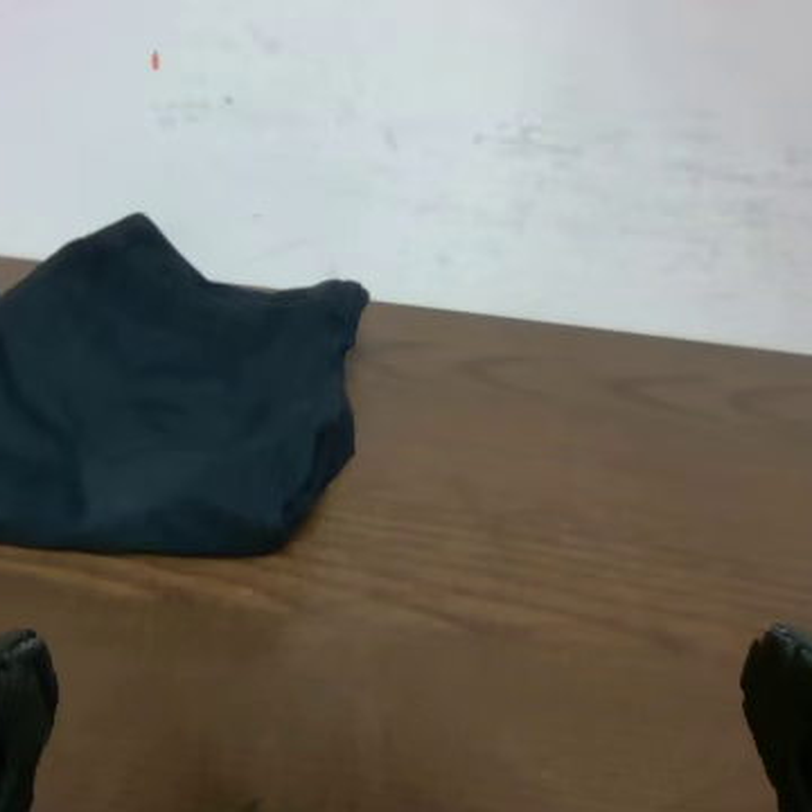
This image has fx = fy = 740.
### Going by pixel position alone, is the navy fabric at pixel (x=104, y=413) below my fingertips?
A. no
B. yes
A

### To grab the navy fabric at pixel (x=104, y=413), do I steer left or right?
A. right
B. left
B

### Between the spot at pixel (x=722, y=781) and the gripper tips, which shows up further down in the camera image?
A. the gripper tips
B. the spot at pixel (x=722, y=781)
B

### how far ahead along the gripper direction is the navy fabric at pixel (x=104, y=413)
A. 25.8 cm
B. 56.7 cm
A

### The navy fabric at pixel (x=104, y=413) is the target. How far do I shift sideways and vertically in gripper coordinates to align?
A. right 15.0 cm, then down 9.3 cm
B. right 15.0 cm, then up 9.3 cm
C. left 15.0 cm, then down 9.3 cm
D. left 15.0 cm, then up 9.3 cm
C

